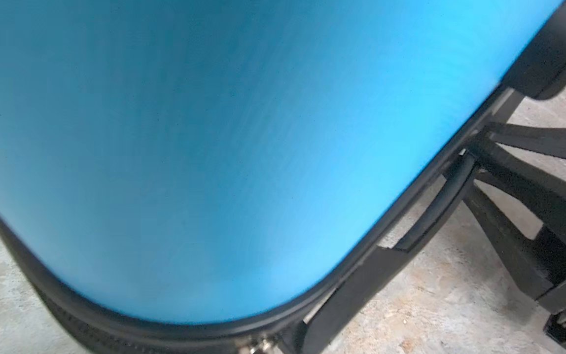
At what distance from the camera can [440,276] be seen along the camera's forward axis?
0.701 ft

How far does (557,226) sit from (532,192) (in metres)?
0.02

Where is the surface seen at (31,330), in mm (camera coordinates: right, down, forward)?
(-128, 73, 161)

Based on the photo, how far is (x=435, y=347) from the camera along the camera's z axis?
189mm

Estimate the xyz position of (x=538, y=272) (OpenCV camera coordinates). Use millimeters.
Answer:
(129, 46, 172)

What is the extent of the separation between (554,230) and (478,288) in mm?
68

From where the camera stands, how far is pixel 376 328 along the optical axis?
0.620 ft

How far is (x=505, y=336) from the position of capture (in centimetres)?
19.9

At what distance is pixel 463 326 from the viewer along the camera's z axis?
0.20 meters

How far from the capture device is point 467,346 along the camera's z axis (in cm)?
19.2

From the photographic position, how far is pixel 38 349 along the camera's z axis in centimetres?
15.7

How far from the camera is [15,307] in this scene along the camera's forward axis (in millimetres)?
166
